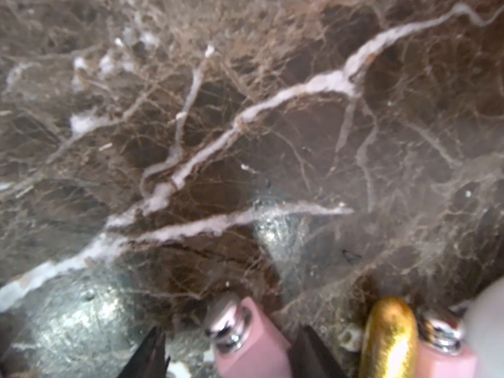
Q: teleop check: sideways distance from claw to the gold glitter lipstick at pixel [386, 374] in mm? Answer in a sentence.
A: That's 60 mm to the right.
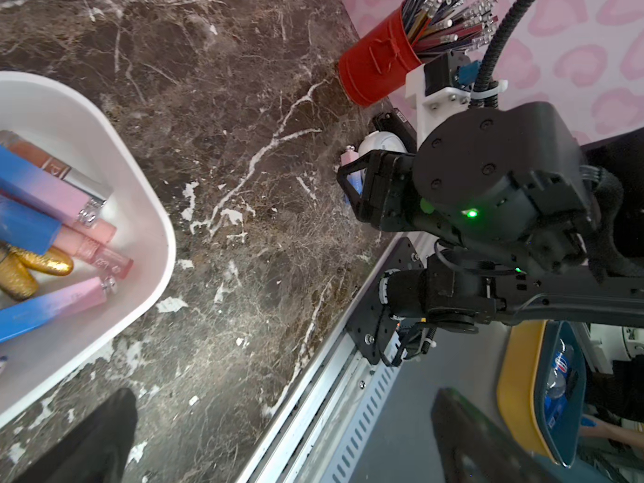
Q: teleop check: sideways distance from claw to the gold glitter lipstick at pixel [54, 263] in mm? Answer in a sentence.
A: That's 167 mm to the left.
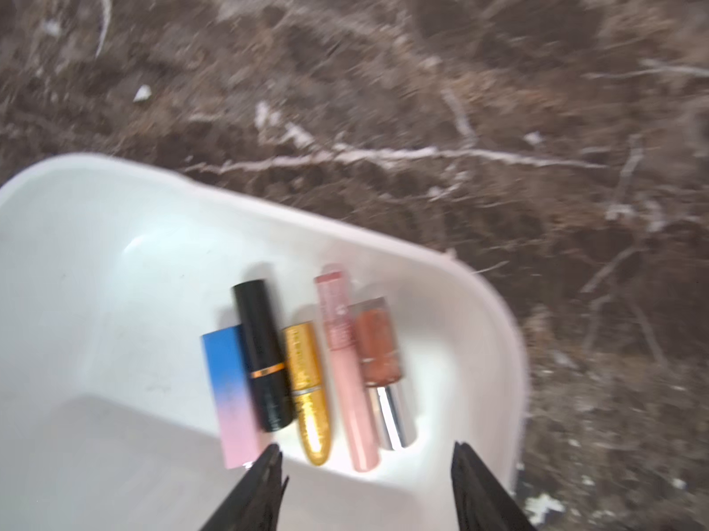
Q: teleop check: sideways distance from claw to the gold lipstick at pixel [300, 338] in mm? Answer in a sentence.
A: That's 39 mm to the left.
